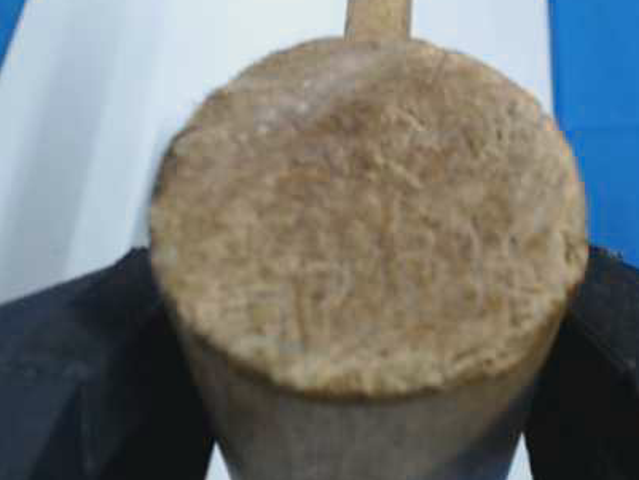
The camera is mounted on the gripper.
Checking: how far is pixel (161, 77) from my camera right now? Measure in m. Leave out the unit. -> 0.407
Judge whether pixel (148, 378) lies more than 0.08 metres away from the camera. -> Yes
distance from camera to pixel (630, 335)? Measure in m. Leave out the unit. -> 0.103
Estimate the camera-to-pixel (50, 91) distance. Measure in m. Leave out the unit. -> 0.409
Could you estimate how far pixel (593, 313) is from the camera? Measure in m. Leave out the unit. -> 0.110
